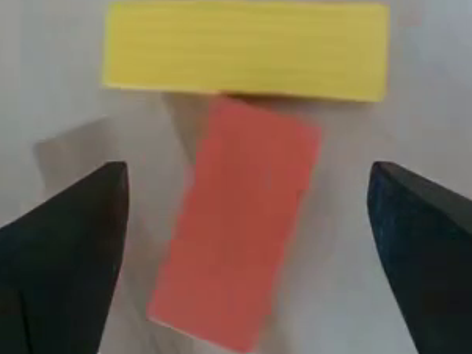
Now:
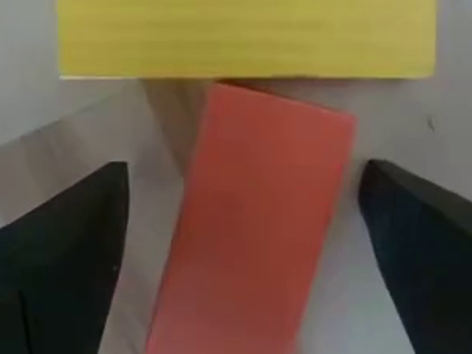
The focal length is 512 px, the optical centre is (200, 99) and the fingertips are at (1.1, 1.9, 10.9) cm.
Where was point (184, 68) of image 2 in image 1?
[195, 84]
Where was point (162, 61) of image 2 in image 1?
[180, 78]
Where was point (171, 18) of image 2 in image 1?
[188, 44]
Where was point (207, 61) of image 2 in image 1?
[213, 80]
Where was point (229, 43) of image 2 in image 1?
[231, 67]
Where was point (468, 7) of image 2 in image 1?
[421, 51]
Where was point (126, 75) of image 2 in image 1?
[153, 87]
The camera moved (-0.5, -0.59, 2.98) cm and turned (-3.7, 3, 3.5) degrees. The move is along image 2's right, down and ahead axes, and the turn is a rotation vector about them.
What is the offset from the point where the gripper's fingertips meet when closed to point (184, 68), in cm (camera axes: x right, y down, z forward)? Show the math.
Same point in image 1: (195, 84)
Lens distortion: small
With the camera's turn undone = (195, 84) rotated by (3.7, -3, -3.5) degrees = (166, 52)
Parallax in x = 166 - 184 = -18 px
Pixels from centre = 166 - 200 = -34 px
Depth = (focal length · move right - pixels from centre · move ahead) / parallax = (512 · (-0.5) - (-34) · 2.98) / (-18) = (-256 - (-101.32)) / (-18) = -154.68 / (-18) = 8.6 cm
Right of the camera = (x - centre x) · depth / focal length = (184 - 200) · 8.6 / 512 = -0.3 cm
Down from the camera = (y - centre y) · depth / focal length = (68 - 99) · 8.6 / 512 = -0.5 cm
From the fingertips = (right, down, depth) - fingertips = (-0.3, -0.5, 8.6) - (1.1, 1.9, 10.9) = (-1.4, -2.4, -2.3) cm
Between the fingers? no
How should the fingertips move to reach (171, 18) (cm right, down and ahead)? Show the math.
Same point in image 1: (188, 44)
Lens distortion: small
With the camera's turn undone = (188, 44) rotated by (3.7, -3, -3.5) degrees = (156, 12)
Parallax in x = 156 - 171 = -15 px
Pixels from centre = 156 - 200 = -44 px
Depth = (focal length · move right - pixels from centre · move ahead) / parallax = (512 · (-0.5) - (-44) · 2.98) / (-15) = (-256 - (-131.12)) / (-15) = -124.88 / (-15) = 8.3 cm
Right of the camera = (x - centre x) · depth / focal length = (171 - 200) · 8.3 / 512 = -0.5 cm
Down from the camera = (y - centre y) · depth / focal length = (18 - 99) · 8.3 / 512 = -1.3 cm
From the fingertips = (right, down, depth) - fingertips = (-0.5, -1.3, 8.3) - (1.1, 1.9, 10.9) = (-1.6, -3.2, -2.6) cm
Between the fingers? no
